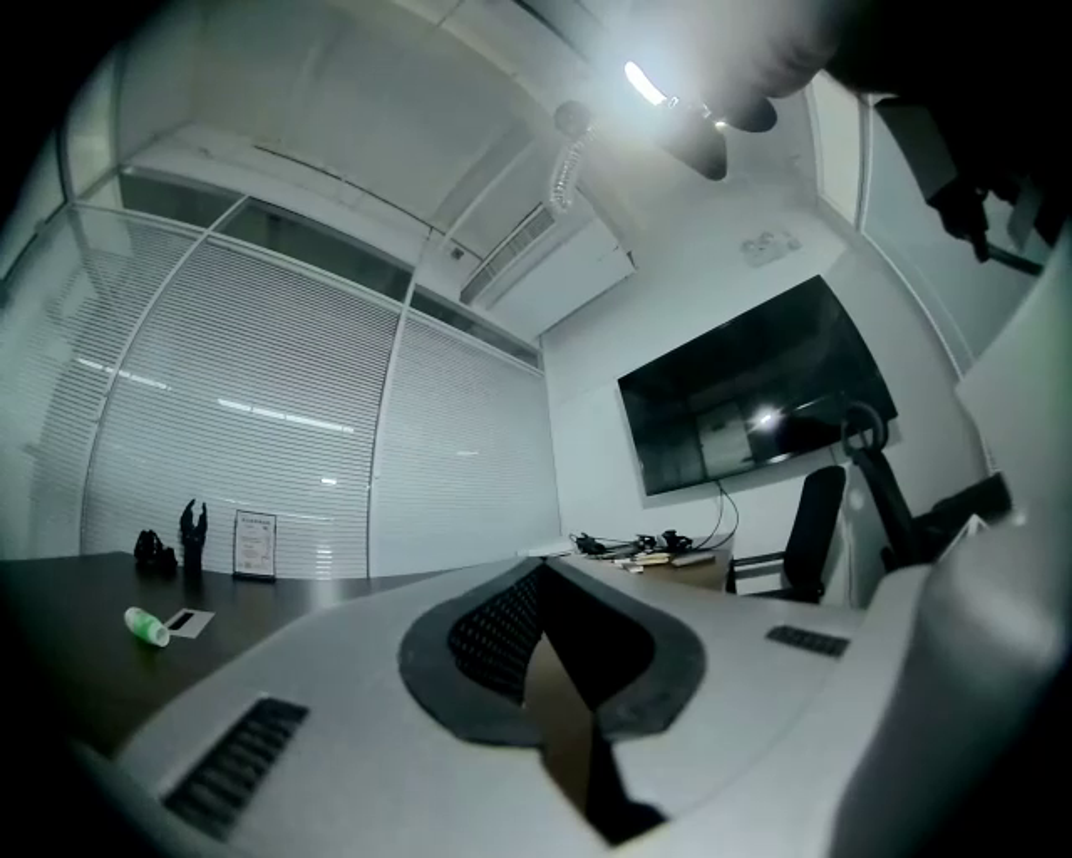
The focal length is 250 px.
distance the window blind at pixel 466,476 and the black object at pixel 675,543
114.6 cm
